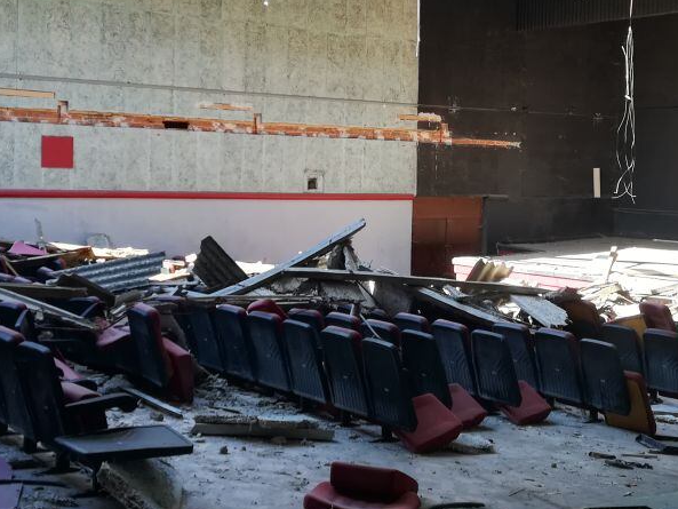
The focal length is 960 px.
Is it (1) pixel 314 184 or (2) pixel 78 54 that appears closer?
(2) pixel 78 54

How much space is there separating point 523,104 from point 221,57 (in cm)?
681

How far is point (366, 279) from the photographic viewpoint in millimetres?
10761

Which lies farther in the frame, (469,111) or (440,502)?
(469,111)

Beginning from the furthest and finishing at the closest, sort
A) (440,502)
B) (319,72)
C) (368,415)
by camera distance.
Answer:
(319,72)
(368,415)
(440,502)

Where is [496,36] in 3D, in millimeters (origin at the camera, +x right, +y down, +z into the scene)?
(3063, -4242, 18403)

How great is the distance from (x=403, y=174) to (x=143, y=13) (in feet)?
18.3

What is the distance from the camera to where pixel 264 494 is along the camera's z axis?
521 cm

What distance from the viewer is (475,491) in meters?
5.50

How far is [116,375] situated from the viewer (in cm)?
794

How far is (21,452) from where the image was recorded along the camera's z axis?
5552mm

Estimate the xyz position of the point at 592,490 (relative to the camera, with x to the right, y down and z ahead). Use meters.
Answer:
(1.48, 1.36, 5.72)

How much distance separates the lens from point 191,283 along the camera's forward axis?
10908mm

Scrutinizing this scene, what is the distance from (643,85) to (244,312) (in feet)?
48.9

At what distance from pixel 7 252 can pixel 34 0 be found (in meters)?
3.84

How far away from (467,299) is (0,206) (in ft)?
21.6

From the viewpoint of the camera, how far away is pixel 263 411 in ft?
24.0

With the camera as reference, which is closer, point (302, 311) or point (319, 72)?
point (302, 311)

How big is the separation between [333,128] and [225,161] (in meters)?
2.13

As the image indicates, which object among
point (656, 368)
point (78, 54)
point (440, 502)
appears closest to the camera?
point (440, 502)

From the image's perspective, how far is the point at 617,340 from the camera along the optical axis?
899cm

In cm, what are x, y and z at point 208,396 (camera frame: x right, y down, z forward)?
(-104, 112, 774)

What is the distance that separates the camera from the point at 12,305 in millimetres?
7348
